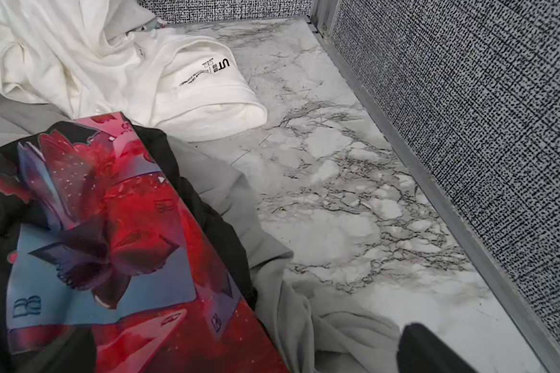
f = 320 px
1. Moving forward 600 millimetres along where it's aimed, does the hand stay short of the cloth at [64, 54]?
no
2. Lining up with the cloth at [64, 54] — what's the left/right and up/down move for the gripper? A rough figure will do. Don't use digits.
left by one hundred sixty-nine millimetres, up by thirty-four millimetres
